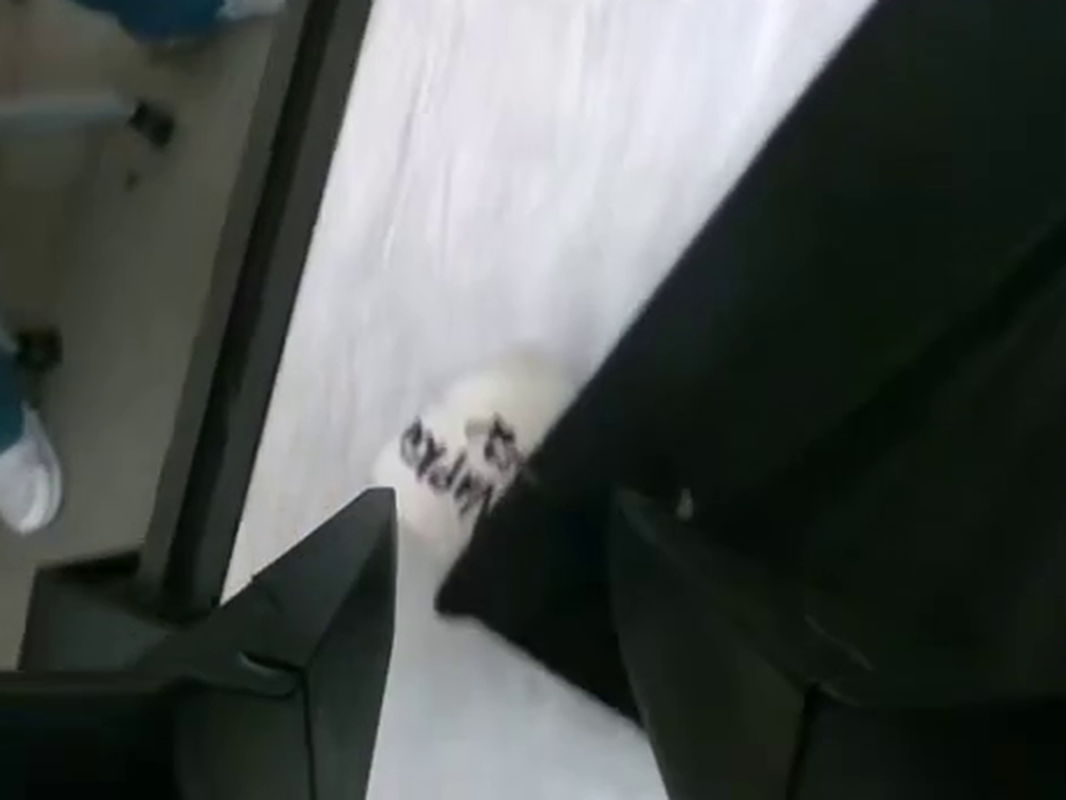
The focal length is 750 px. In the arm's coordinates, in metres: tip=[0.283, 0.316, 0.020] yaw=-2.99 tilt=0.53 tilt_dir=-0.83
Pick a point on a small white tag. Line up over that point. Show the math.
Small white tag: at (464, 457)
Where the gripper would land: (520, 509)
Offset right in the picture ≈ -0.010 m
Offset up in the picture ≈ 0.009 m
Picture right, in the arm's axes = (cos(yaw), sin(yaw)) = (cos(-2.99), sin(-2.99)) = (-0.989, -0.151)
Picture up, in the arm's axes = (-sin(yaw), cos(yaw)) = (0.151, -0.989)
Move = offset right * picture right + offset up * picture up = -0.010 * (-0.989, -0.151) + 0.009 * (0.151, -0.989) = (0.011, -0.007) m
New position = tip + move = (0.283, 0.316) + (0.011, -0.007) = (0.294, 0.309) m
Distance to move = sqrt(0.011^2 + (-0.007)^2) = 0.013 m
Lined up to begin with (within 0.02 m)? 0.013 < 0.02, so yes
